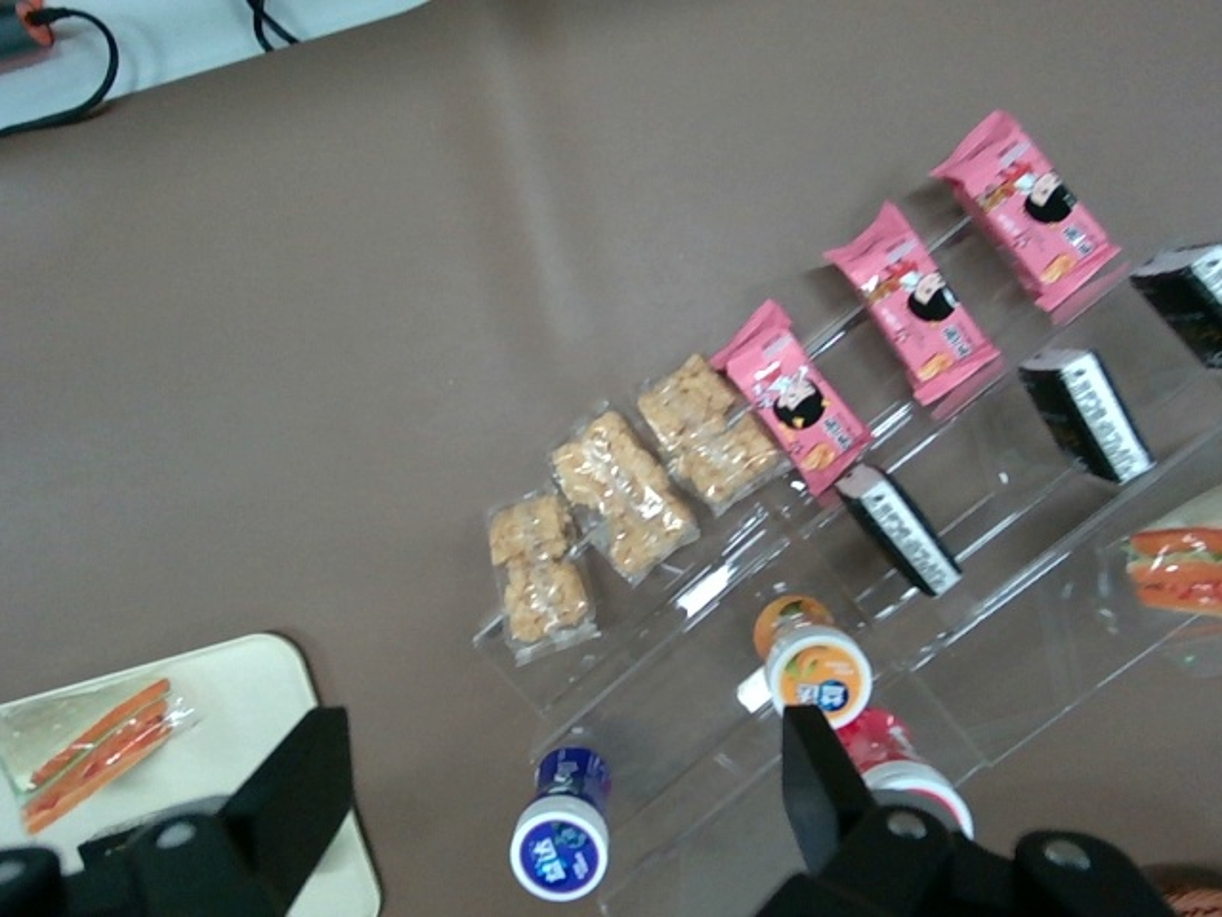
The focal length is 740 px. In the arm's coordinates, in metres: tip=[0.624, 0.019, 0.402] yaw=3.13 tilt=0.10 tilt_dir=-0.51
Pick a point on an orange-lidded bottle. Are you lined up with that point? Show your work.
Orange-lidded bottle: pixel (816, 663)
Where the gripper would land: (656, 494)
Error right in the image ≈ 0.090 m
Error up in the image ≈ -0.078 m
Image right, in the arm's axes = (cos(yaw), sin(yaw)) = (cos(3.13), sin(3.13)) = (-1.000, 0.012)
Image up, in the arm's axes = (-sin(yaw), cos(yaw)) = (-0.012, -1.000)
Move = error right * image right + error up * image up = 0.090 * (-1.000, 0.012) + (-0.078) * (-0.012, -1.000) = (-0.089, 0.079) m
Goal = tip + move = (0.624, 0.019) + (-0.089, 0.079) = (0.535, 0.098) m
Distance to move = sqrt((-0.089)^2 + 0.079^2) = 0.119 m
Lined up (within 0.02 m)? 0.119 >= 0.02, so no
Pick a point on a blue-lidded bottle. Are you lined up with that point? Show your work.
Blue-lidded bottle: pixel (562, 843)
Where the gripper would land: (656, 494)
Error right in the image ≈ -0.051 m
Error up in the image ≈ -0.184 m
Image right, in the arm's axes = (cos(yaw), sin(yaw)) = (cos(3.13), sin(3.13)) = (-1.000, 0.012)
Image up, in the arm's axes = (-sin(yaw), cos(yaw)) = (-0.012, -1.000)
Move = error right * image right + error up * image up = -0.051 * (-1.000, 0.012) + (-0.184) * (-0.012, -1.000) = (0.053, 0.183) m
Goal = tip + move = (0.624, 0.019) + (0.053, 0.183) = (0.677, 0.202) m
Distance to move = sqrt(0.053^2 + 0.183^2) = 0.191 m
Lined up (within 0.02 m)? 0.191 >= 0.02, so no
